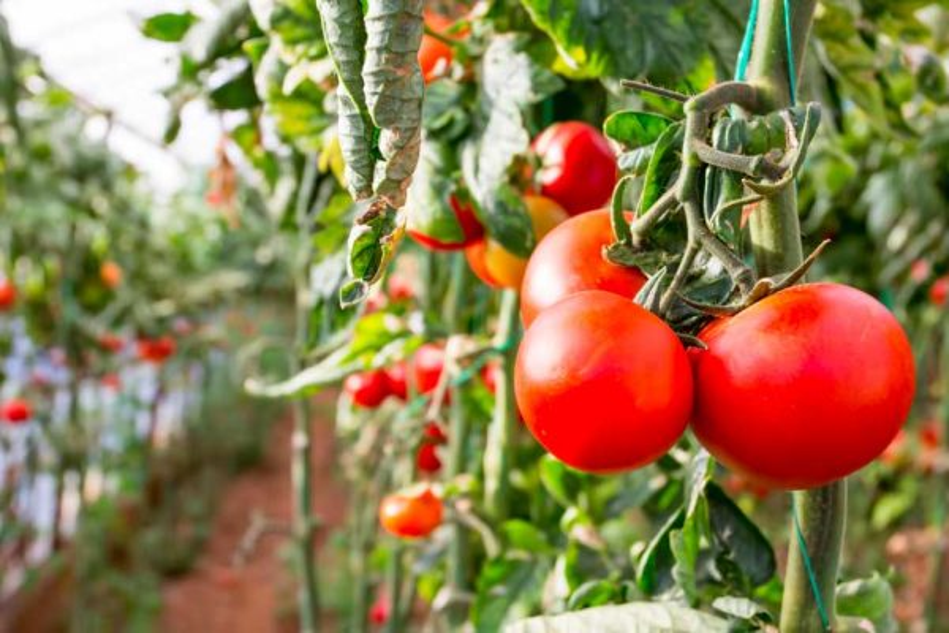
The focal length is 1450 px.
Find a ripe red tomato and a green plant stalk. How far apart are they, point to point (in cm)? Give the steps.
Ripe red tomato: at (802, 385), depth ≈ 51.0 cm
Green plant stalk: at (457, 447), depth ≈ 98.5 cm
Offset in the image plane ≈ 14.2 cm
Depth offset = 98.5 - 51.0 = 47.5 cm
Distance = sqrt(offset in the image plane^2 + depth offset^2) = sqrt(14.2^2 + 47.5^2) = 49.6 cm
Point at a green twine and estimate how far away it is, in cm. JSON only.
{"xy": [810, 570], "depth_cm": 59.2}
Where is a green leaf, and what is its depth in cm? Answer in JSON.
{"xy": [739, 537], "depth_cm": 69.3}
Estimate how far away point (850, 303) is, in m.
0.517
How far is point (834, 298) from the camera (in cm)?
51.6
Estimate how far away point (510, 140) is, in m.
0.690
